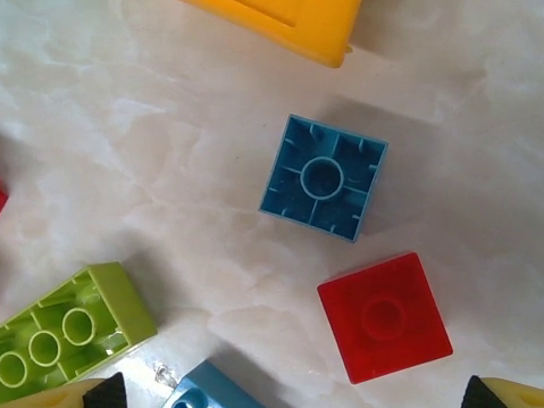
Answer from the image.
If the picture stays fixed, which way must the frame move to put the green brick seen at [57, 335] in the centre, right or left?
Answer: Left
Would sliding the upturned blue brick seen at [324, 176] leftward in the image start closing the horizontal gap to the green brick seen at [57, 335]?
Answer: Yes
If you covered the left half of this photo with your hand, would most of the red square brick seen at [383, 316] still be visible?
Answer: Yes
